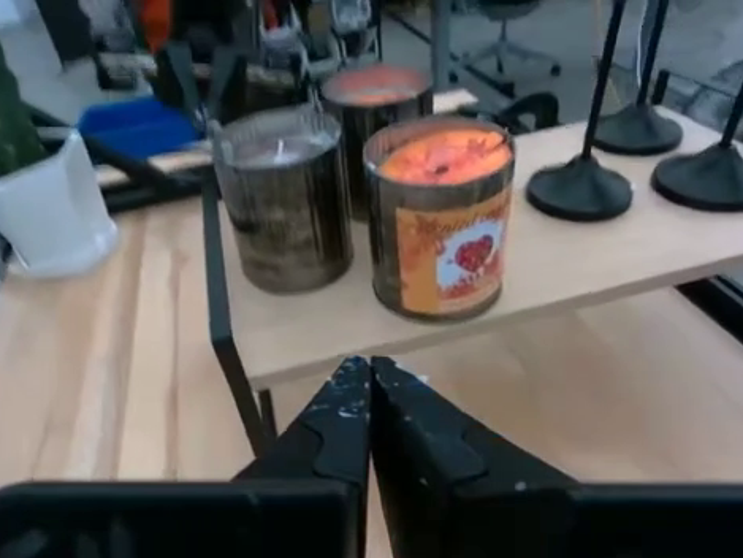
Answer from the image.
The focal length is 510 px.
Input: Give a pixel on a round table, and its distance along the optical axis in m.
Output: No round table in view.
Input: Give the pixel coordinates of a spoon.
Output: Not found.
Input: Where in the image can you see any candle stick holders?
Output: [583, 187]
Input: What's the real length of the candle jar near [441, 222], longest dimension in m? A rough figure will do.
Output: 0.11
